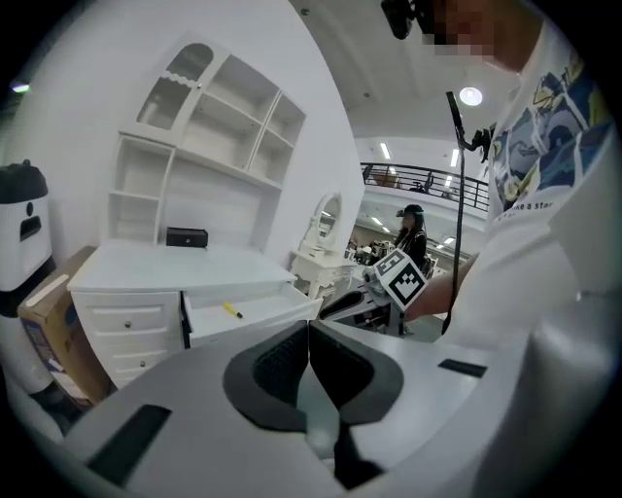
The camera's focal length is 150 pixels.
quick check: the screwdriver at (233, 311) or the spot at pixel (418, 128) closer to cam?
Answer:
screwdriver at (233, 311)
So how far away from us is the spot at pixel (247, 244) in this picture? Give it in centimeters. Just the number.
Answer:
115.9
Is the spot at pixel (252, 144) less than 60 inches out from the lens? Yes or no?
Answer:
Yes.
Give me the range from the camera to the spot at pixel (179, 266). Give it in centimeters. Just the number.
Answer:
48.8
